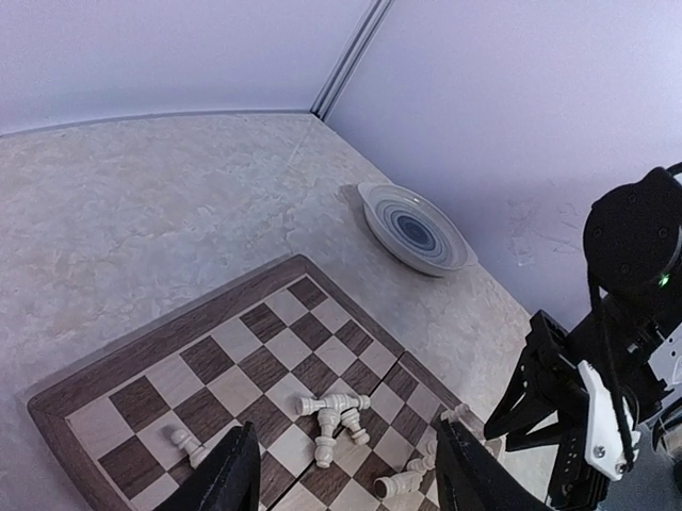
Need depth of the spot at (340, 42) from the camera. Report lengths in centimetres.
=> Roughly 68.4 centimetres.
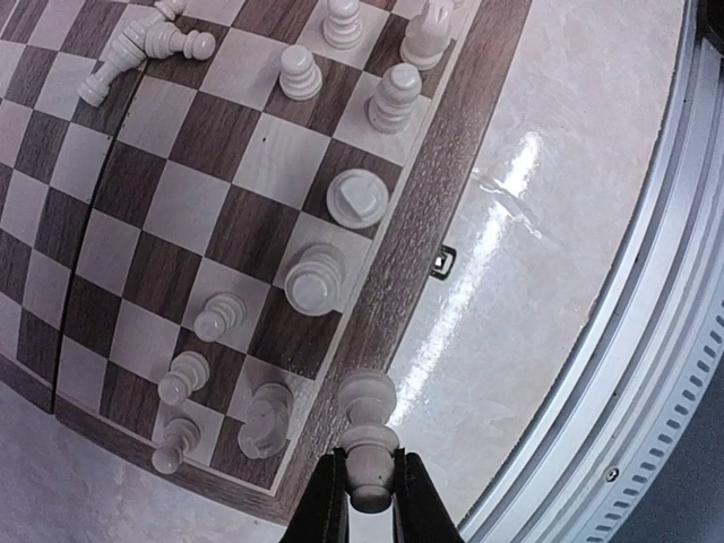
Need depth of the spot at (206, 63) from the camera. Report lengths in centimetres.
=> Roughly 14.0 centimetres.
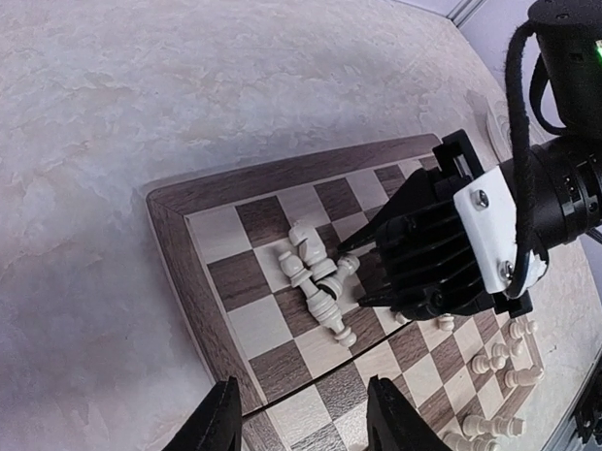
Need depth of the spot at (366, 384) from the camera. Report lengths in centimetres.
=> Roughly 20.2 centimetres.
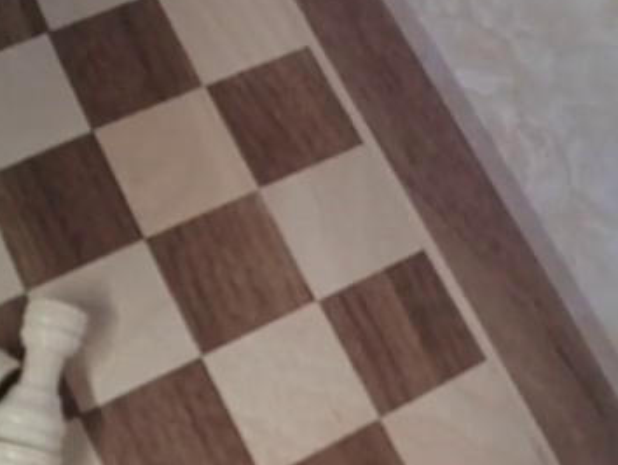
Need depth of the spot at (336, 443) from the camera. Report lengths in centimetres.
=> Roughly 19.7 centimetres.
